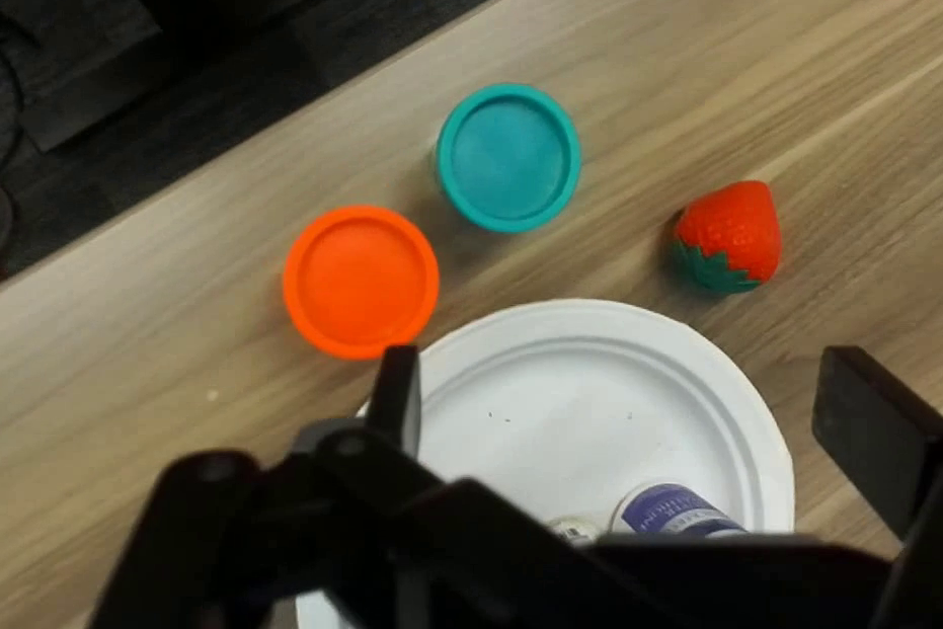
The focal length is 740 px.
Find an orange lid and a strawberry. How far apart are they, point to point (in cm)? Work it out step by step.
Orange lid: pixel (363, 262), depth: about 24.9 cm
Strawberry: pixel (727, 227), depth: about 29.5 cm
Gap across the image: about 13.8 cm
Depth gap = 29.5 - 24.9 = 4.6 cm
Straight-line distance = sqrt(gap across the image^2 + depth gap^2) = sqrt(13.8^2 + 4.6^2) = 14.5 cm
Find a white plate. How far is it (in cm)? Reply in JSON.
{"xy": [587, 402], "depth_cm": 32.7}
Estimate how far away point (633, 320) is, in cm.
31.0
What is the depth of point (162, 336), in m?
0.283
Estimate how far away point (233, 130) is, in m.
1.295
